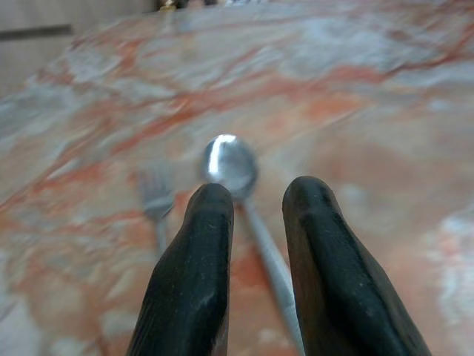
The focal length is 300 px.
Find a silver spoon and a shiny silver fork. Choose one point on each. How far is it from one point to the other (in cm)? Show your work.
Silver spoon: pixel (229, 166), depth ≈ 22.5 cm
Shiny silver fork: pixel (155, 187), depth ≈ 24.5 cm
Gap in the image plane ≈ 6.3 cm
Depth gap = 24.5 - 22.5 = 2.0 cm
Total distance = √(gap in the image plane² + depth gap²) = √(6.3² + 2.0²) = 6.6 cm
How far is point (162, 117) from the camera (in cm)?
32.7
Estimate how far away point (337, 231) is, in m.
0.070
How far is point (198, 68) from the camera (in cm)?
41.0
